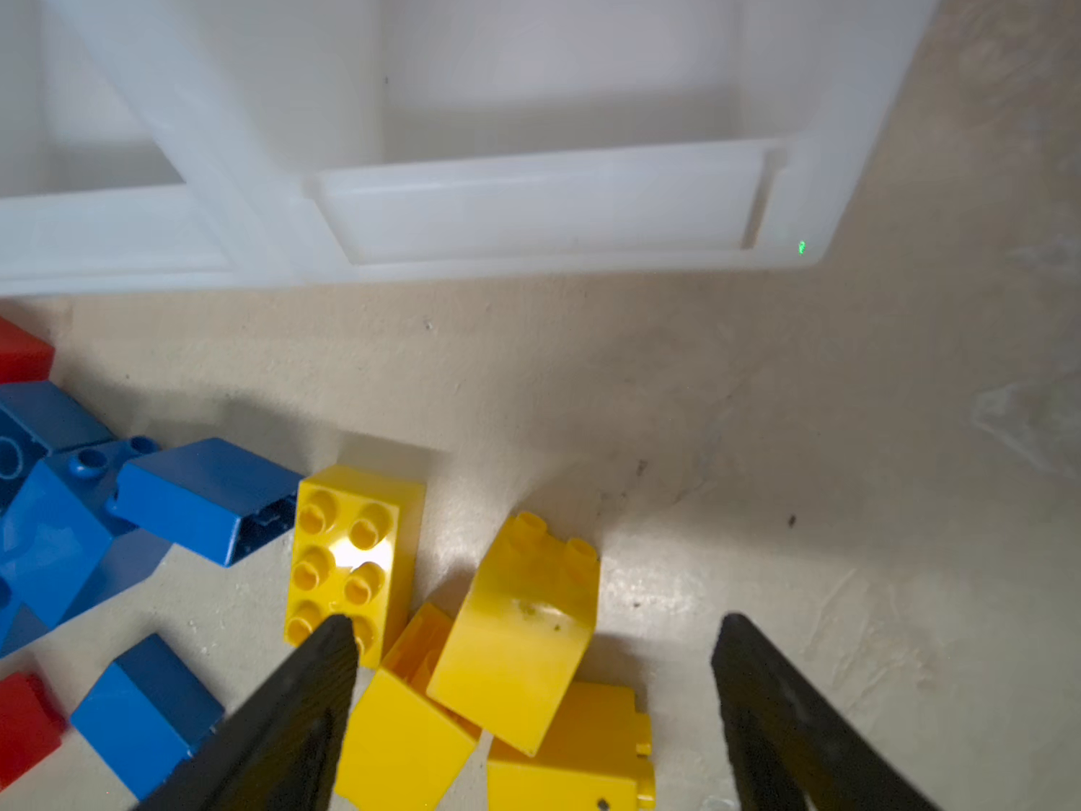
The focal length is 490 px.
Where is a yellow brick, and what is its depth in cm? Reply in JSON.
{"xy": [407, 746], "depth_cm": 13.0}
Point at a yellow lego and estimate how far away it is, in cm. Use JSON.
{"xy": [526, 620], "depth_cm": 12.3}
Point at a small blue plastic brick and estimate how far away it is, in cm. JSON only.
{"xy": [147, 716], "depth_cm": 16.5}
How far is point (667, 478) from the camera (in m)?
0.14
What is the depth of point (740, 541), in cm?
14.1
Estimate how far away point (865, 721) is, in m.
0.14
